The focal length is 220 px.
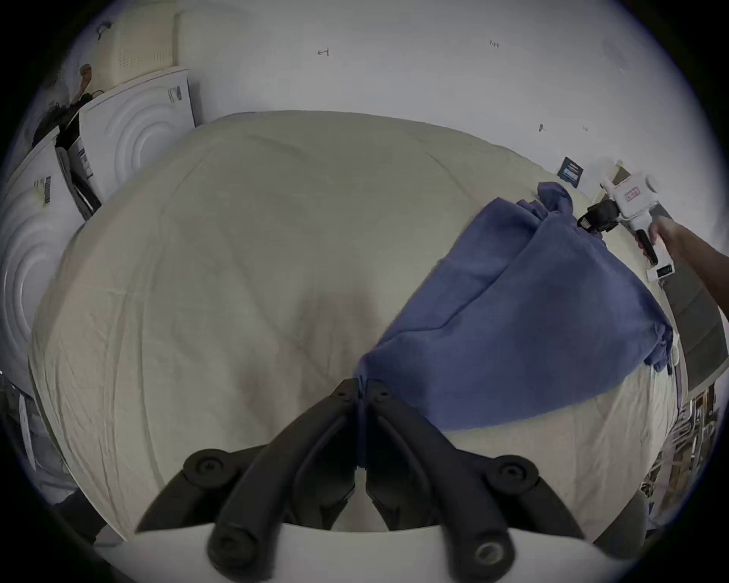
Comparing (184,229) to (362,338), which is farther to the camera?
(184,229)

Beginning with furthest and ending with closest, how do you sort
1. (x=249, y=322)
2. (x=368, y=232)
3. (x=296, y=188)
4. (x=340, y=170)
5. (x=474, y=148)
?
(x=474, y=148)
(x=340, y=170)
(x=296, y=188)
(x=368, y=232)
(x=249, y=322)

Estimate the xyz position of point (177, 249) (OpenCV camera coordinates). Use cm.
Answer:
(-18.8, -4.3, 16.0)

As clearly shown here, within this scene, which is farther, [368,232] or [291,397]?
[368,232]

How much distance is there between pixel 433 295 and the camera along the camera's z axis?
0.165m

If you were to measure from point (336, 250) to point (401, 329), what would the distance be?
0.269 ft

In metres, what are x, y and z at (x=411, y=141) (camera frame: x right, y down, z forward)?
(0.106, -0.343, 0.403)

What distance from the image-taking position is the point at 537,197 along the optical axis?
0.343m

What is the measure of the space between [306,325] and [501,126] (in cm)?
108.6

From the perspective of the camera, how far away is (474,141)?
576 millimetres

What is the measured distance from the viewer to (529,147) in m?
0.658

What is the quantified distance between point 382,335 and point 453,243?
12.2 cm

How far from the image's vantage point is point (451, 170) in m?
0.315

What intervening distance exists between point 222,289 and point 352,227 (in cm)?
12.3

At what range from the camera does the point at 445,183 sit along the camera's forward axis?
0.907ft

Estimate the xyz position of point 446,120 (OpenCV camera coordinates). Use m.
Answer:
(0.336, -0.710, 0.661)

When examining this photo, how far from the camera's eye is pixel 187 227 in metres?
0.177

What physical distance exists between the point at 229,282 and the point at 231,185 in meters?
0.168

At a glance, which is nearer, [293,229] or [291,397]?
[291,397]

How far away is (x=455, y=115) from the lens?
63.8cm

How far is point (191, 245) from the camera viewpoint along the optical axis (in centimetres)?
16.4

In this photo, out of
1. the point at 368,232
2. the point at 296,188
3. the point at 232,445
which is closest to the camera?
the point at 232,445

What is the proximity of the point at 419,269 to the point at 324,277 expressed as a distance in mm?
76
